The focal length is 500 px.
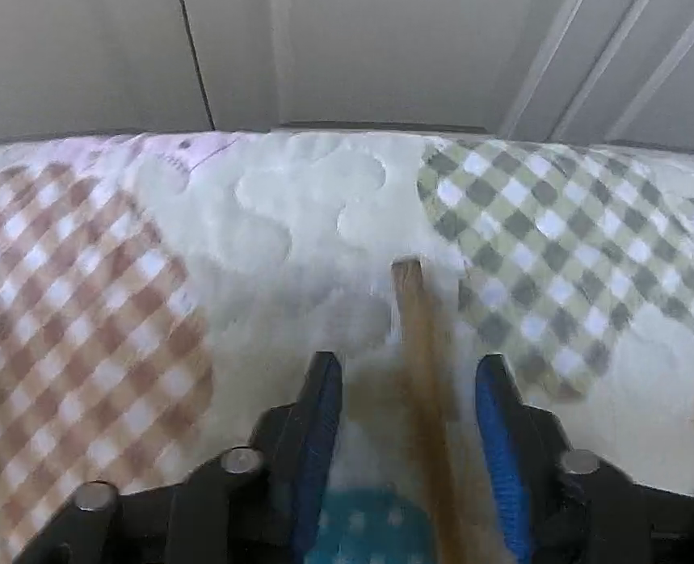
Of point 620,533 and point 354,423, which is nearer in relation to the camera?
point 620,533

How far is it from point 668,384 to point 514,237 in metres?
0.074

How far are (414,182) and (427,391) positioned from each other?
67mm

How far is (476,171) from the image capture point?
6.34 inches

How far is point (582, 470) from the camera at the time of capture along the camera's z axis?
2.97 inches

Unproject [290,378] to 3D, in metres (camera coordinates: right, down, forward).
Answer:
(-0.016, 0.027, 0.138)

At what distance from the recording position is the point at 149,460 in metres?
0.128

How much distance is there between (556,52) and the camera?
1.521 ft

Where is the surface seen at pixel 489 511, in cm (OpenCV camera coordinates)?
(3.8, 6.6, 12.6)

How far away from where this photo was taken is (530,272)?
0.492ft

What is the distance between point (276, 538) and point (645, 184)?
17.2 cm

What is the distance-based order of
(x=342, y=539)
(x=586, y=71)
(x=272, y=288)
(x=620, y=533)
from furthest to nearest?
(x=586, y=71)
(x=272, y=288)
(x=342, y=539)
(x=620, y=533)

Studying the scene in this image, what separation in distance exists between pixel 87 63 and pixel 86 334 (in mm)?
467

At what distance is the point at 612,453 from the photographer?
13.2 cm

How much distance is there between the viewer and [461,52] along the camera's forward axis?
47.5cm

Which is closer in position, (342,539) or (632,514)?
(632,514)

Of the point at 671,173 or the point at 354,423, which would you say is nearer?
the point at 354,423

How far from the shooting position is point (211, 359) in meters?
0.138

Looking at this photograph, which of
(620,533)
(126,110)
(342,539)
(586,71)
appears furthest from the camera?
(126,110)

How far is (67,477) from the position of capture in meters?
0.124

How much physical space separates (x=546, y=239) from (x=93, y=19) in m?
0.482

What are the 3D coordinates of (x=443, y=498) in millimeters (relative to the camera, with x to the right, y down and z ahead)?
(25, 60, 126)

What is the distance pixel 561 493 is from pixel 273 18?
474 mm
